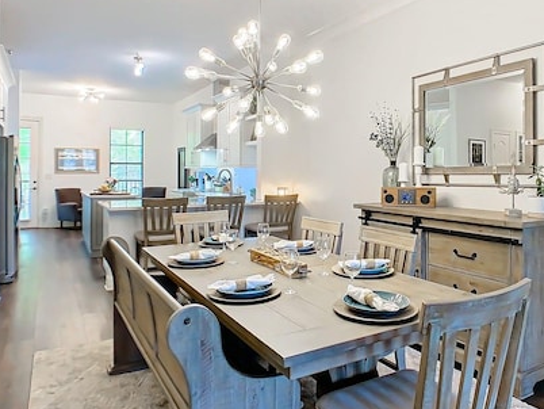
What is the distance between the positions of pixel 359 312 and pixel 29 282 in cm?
469

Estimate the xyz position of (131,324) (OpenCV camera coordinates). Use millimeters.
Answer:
(-723, 617, 2418)

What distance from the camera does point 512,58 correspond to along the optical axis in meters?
2.96

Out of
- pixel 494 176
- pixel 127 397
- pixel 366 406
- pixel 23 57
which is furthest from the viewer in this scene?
pixel 23 57

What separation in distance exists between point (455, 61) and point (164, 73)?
17.0ft

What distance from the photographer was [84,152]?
10134 mm

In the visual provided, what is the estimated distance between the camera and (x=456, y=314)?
1.24m

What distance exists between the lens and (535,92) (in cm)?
281

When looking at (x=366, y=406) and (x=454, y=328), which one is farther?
(x=366, y=406)

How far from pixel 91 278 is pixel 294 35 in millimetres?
3704

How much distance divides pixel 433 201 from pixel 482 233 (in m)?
0.67

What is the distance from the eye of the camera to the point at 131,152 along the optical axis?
35.0 feet

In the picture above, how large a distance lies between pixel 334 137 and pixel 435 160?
56.8 inches

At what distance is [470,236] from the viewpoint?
2.81 metres

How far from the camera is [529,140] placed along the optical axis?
2846 mm

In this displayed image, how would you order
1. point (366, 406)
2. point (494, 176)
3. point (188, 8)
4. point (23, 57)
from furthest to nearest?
point (23, 57), point (188, 8), point (494, 176), point (366, 406)

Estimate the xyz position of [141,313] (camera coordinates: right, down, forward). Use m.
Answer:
(-0.60, 0.50, 2.13)

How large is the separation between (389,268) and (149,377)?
1.64 meters

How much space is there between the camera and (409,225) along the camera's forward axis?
3.28 m

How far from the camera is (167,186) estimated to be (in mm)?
10995

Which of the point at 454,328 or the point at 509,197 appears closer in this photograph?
the point at 454,328

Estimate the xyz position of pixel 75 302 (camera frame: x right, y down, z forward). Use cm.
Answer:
(-187, 93, 445)

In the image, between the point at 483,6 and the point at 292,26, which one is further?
the point at 292,26
